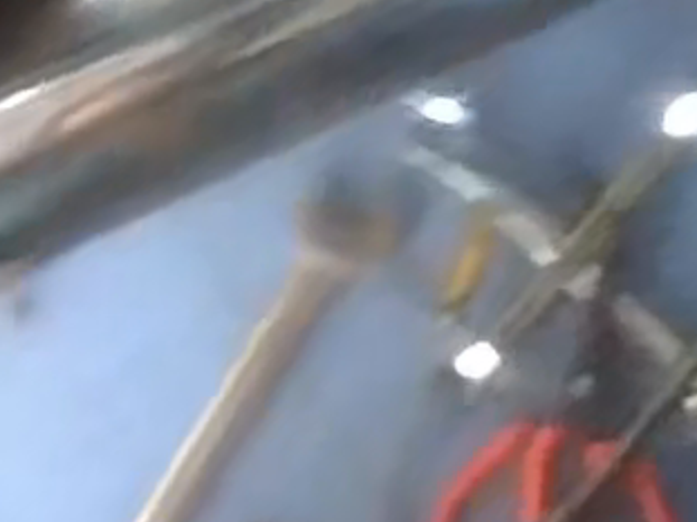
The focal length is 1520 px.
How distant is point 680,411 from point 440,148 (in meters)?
0.15

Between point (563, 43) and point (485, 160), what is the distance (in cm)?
6.2

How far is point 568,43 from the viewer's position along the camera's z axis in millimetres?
654

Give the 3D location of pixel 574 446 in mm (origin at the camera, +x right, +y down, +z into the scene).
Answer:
(97, 80, 656)

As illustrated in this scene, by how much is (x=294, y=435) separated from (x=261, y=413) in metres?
0.02

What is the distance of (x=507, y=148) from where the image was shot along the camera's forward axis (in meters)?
0.67

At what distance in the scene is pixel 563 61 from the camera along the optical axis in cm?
65.7

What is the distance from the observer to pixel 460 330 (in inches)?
26.20

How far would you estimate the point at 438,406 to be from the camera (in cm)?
66.8

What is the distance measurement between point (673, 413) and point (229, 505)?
0.646 feet

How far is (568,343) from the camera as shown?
2.161 ft

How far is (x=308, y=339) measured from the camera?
26.66 inches

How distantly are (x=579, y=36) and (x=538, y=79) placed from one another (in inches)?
1.01

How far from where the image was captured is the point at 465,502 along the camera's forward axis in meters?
0.67

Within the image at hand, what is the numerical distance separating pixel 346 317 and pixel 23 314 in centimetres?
15.1

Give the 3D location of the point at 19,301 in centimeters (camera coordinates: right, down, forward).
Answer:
(-15.1, 1.8, 70.0)

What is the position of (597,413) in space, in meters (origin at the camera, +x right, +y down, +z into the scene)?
(0.107, 0.065, 0.654)

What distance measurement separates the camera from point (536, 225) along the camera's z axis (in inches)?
26.17
